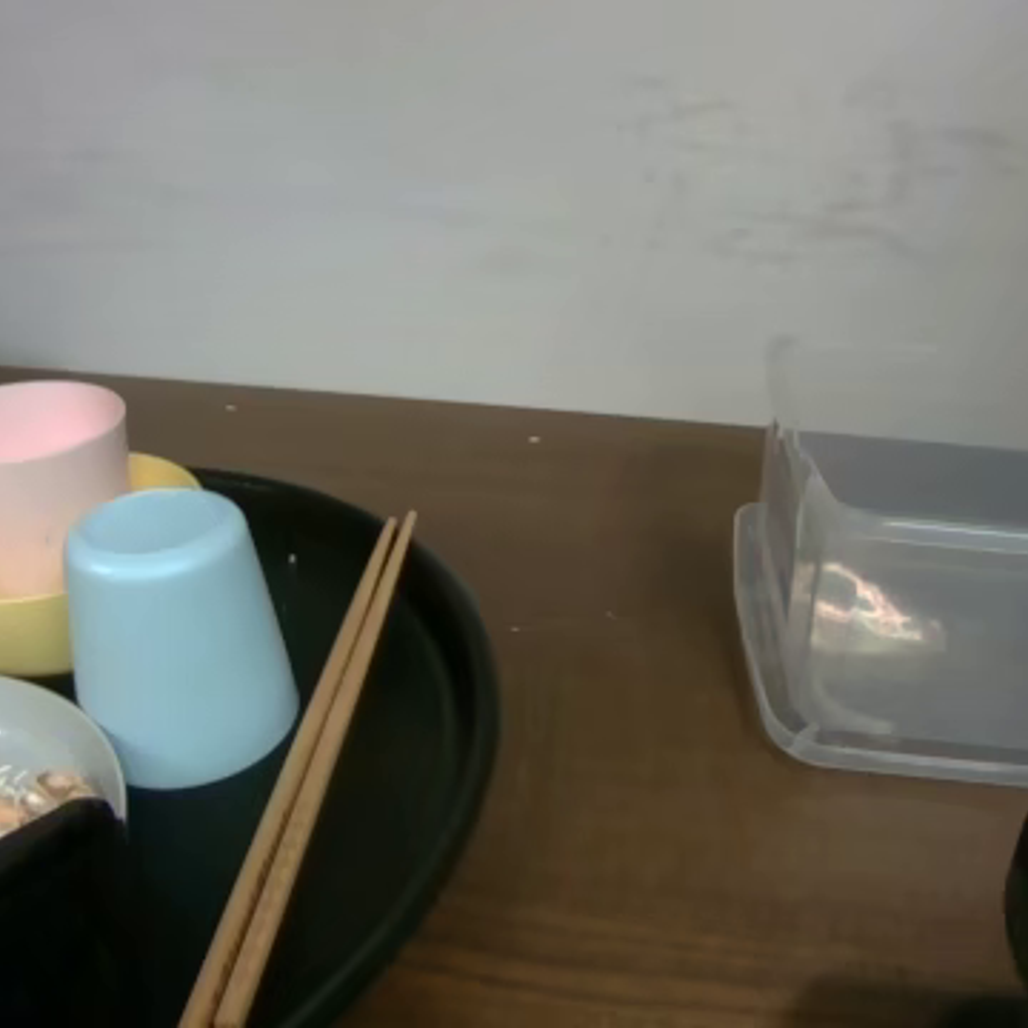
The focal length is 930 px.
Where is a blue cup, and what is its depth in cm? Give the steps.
Position in the image: (187, 689)
Endpoints: (133, 496), (210, 780)
Size in pixels = sqrt((210 - 133)^2 + (780 - 496)^2) = 294 px
True size ≈ 10.0 cm
Distance = focal length * true size / size in pixels = 930 * 10.0 / 294 = 31.6 cm
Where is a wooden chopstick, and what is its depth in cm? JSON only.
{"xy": [281, 872], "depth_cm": 27.9}
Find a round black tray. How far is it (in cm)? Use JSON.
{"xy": [415, 761], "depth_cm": 33.6}
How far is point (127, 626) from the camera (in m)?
0.291
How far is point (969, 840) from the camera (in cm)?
31.9
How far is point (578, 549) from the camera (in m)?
0.477
